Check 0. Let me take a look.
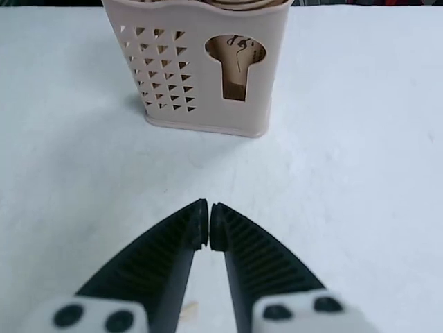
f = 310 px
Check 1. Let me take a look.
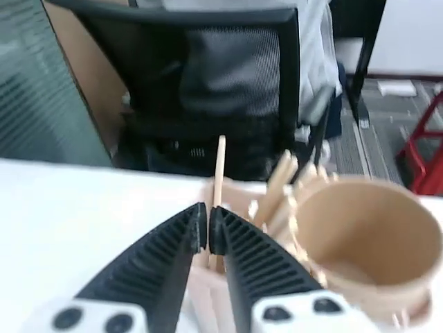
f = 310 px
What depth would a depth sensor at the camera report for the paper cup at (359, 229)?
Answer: 20.5 centimeters
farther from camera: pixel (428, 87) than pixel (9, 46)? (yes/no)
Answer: Yes
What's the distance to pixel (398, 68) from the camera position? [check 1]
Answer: 200.8 centimeters
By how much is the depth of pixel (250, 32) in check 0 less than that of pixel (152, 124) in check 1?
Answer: 60.1 centimeters
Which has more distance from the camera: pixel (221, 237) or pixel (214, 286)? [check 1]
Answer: Pixel (214, 286)
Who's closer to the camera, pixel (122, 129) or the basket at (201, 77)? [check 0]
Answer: The basket at (201, 77)
